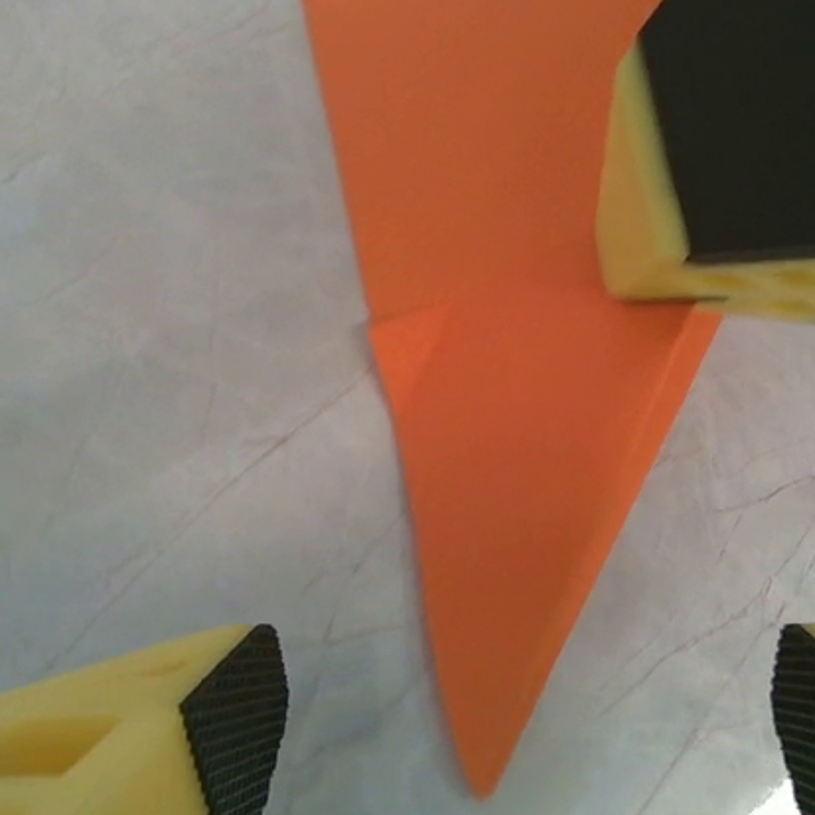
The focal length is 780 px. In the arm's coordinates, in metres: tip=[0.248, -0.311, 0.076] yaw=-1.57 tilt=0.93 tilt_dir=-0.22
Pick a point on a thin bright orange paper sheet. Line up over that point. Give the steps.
Thin bright orange paper sheet: pixel (468, 46)
Going straight down, the gripper lands at: (439, 692)
Error right in the picture ≈ -0.002 m
Error up in the picture ≈ 0.144 m
Picture right, in the arm's axes = (cos(yaw), sin(yaw)) = (cos(-1.57), sin(-1.57)) = (0.001, -1.000)
Picture up, in the arm's axes = (-sin(yaw), cos(yaw)) = (1.000, 0.001)
Move = error right · picture right + error up · picture up = -0.002 · (0.001, -1.000) + 0.144 · (1.000, 0.001) = (0.144, 0.002) m
New position = tip + move = (0.248, -0.311) + (0.144, 0.002) = (0.392, -0.309) m
Length of the move = √(0.144² + 0.002²) = 0.144 m
Lined up to begin with (within 0.02 m)? 0.144 ≥ 0.02, so no
